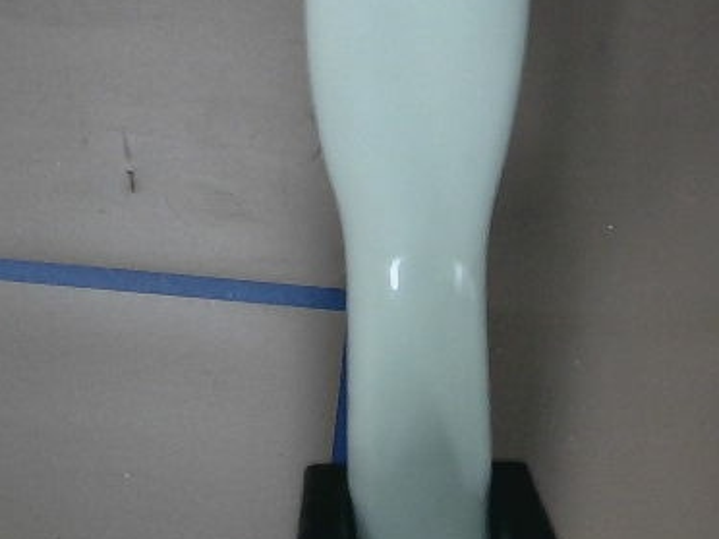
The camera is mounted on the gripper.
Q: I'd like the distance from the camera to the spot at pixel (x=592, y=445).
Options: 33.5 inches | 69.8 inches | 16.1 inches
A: 16.1 inches
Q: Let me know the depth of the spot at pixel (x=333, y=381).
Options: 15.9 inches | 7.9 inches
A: 15.9 inches
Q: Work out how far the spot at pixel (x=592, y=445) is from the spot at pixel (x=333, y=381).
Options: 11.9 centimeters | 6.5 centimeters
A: 11.9 centimeters
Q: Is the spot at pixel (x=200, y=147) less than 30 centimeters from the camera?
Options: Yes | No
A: No
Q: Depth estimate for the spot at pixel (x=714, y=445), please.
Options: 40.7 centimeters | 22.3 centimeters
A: 40.7 centimeters
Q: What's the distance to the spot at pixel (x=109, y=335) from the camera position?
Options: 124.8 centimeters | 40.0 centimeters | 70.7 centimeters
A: 40.0 centimeters
